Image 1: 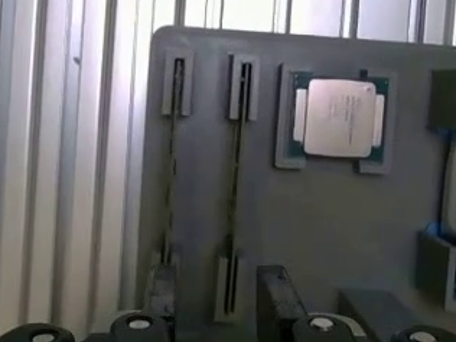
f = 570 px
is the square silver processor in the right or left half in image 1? right
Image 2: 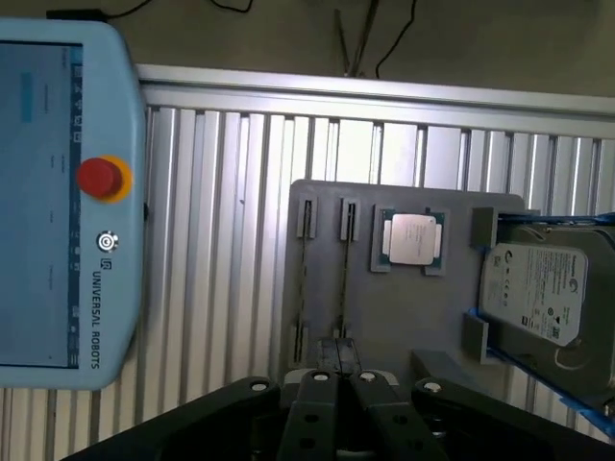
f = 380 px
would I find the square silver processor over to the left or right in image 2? right
